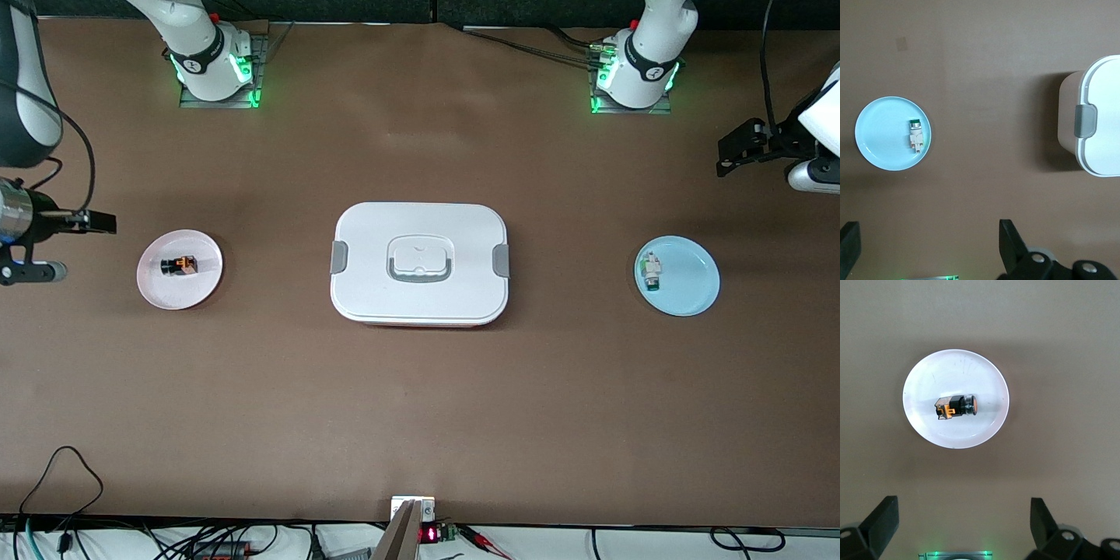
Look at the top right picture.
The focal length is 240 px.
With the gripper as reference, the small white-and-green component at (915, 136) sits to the left.
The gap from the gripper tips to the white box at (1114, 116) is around 45.0 cm.
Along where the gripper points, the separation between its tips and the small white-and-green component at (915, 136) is 40.0 cm.
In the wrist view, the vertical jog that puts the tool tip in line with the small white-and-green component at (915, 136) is 2.9 cm up.
